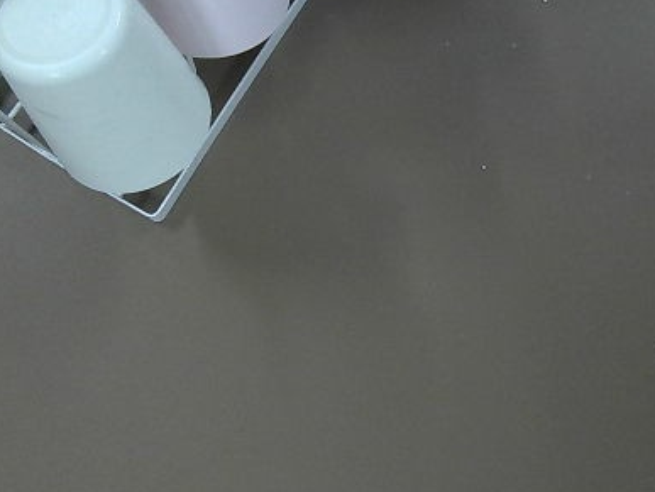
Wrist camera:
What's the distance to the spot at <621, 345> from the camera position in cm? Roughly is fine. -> 43
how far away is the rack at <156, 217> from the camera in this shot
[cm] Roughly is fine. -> 44
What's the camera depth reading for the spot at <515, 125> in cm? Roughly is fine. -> 45
